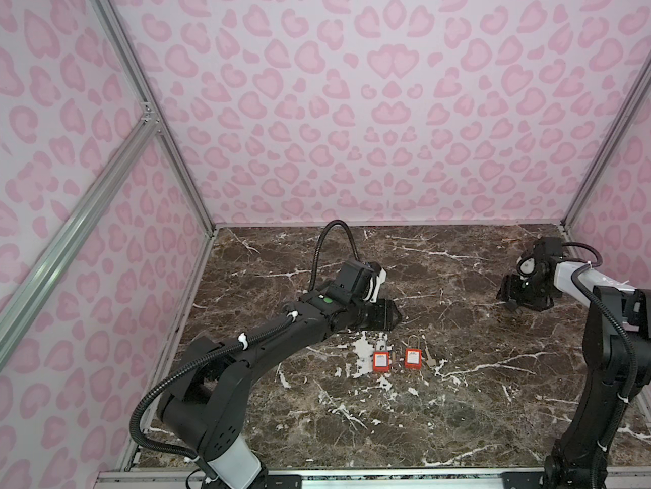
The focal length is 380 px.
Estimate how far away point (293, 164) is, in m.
1.10
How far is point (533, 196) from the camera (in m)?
1.19
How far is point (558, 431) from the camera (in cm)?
82.7
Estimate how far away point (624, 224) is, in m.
1.02
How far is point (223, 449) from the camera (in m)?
0.48
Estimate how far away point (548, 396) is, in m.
0.87
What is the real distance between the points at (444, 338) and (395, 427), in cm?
25.4
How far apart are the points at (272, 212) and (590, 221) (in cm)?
100.5
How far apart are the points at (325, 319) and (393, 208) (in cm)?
68.1
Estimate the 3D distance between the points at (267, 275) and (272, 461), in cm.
49.8
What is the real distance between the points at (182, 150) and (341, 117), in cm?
45.6
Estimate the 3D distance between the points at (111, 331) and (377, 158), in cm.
78.3
